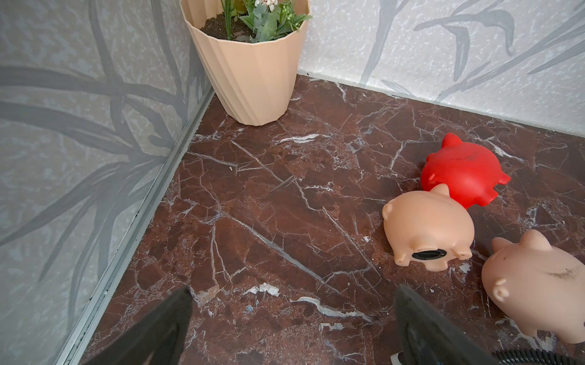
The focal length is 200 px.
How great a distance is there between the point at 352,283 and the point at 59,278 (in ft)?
1.396

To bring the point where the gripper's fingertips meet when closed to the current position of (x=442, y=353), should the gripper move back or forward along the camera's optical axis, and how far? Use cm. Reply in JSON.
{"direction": "back", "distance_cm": 3.1}

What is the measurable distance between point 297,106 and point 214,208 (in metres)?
0.283

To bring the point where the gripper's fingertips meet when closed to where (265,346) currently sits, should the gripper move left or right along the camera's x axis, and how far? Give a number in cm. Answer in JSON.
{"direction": "left", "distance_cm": 3.6}

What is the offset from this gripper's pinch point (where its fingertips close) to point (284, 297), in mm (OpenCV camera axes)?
(-11, 116, 218)

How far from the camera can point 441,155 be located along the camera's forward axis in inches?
14.15

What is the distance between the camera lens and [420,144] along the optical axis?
1.507 feet

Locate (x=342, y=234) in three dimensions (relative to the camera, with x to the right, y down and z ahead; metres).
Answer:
(0.090, 0.087, 0.361)

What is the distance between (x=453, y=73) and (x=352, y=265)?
490mm

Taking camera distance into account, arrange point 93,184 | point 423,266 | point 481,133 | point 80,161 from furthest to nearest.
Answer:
point 481,133, point 423,266, point 93,184, point 80,161

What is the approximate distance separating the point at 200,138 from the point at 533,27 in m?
0.681

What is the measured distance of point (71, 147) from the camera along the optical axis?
271 millimetres

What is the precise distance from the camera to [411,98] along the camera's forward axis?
20.99 inches

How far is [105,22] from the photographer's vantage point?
0.909ft

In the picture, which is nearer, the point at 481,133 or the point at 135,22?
the point at 135,22

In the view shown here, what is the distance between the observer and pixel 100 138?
0.305m

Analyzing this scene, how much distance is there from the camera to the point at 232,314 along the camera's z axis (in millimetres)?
300

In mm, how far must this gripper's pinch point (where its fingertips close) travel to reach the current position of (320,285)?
256

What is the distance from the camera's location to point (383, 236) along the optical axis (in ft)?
1.200

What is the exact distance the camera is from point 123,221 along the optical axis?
0.369m

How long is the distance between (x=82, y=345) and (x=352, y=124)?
1.859 ft

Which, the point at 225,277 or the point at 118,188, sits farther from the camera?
the point at 118,188

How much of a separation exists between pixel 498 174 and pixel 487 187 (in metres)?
0.035

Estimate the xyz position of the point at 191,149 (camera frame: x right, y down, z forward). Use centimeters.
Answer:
(-19.8, -5.9, 40.7)

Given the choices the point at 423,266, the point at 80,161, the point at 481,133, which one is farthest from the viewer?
the point at 481,133

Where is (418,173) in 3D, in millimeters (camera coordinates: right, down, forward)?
(266, -16, 428)

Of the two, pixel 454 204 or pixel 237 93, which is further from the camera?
pixel 237 93
